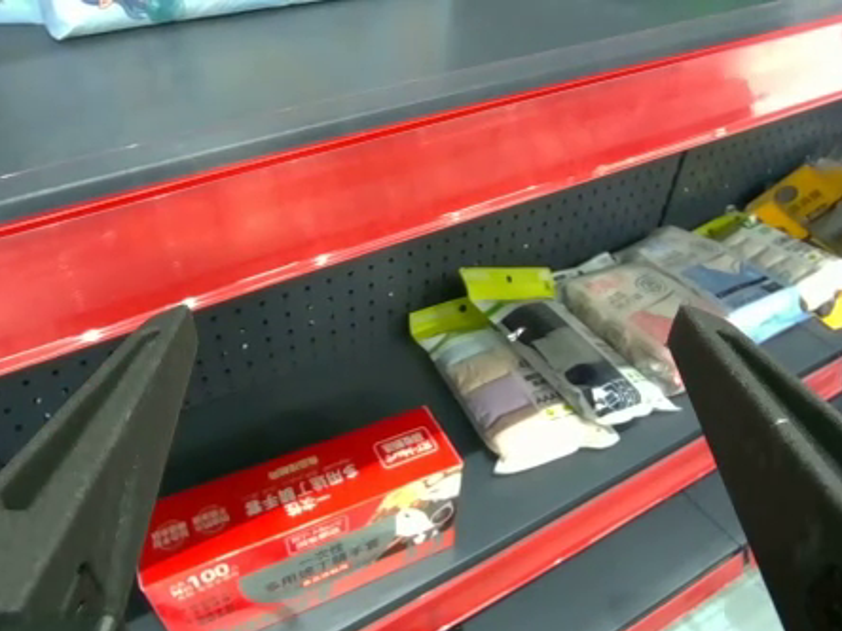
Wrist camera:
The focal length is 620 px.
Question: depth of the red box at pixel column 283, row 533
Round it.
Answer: 0.44m.

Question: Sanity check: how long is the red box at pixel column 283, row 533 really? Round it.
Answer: 0.24m.

